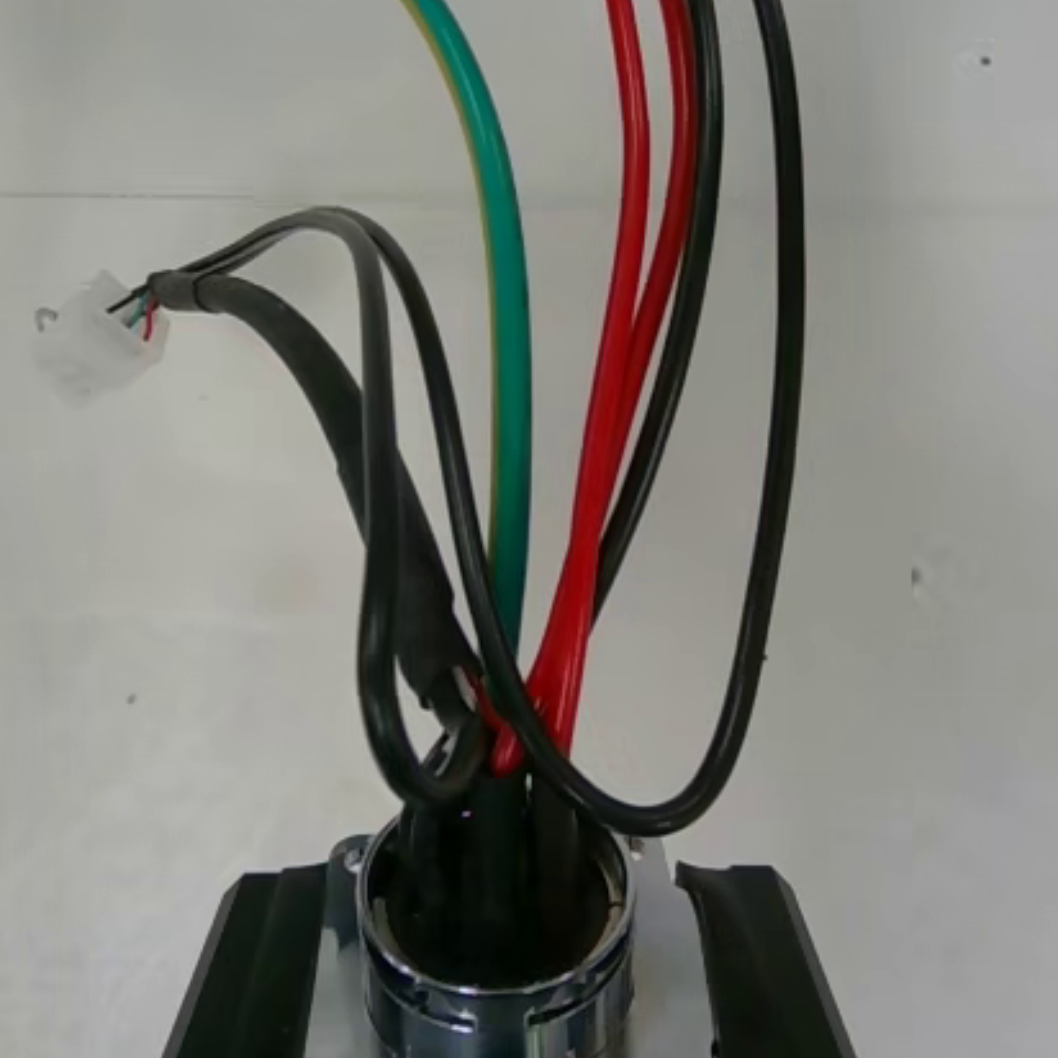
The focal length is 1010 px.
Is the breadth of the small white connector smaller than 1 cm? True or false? False.
